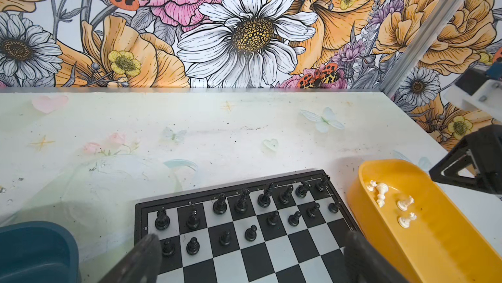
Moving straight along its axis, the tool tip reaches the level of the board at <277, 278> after 99 millimeters.
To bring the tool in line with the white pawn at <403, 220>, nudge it right.
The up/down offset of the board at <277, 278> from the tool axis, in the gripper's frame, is 196 millimeters down.
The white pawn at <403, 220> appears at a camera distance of 392 millimeters.
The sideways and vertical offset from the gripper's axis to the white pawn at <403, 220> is 272 millimeters right and 236 millimeters down.
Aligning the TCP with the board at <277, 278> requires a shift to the right.
